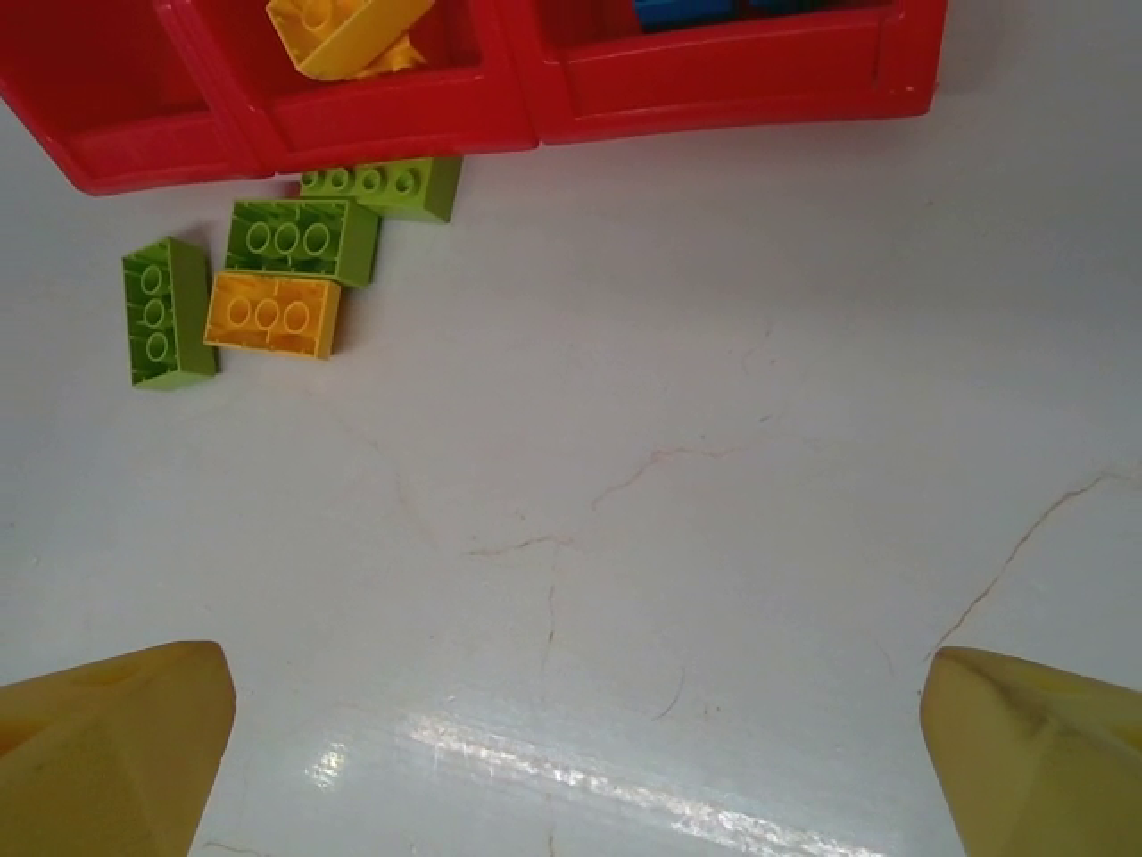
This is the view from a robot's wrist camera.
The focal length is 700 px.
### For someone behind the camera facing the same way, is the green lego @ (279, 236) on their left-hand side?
yes

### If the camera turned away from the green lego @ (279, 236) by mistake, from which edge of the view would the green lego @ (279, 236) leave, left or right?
left

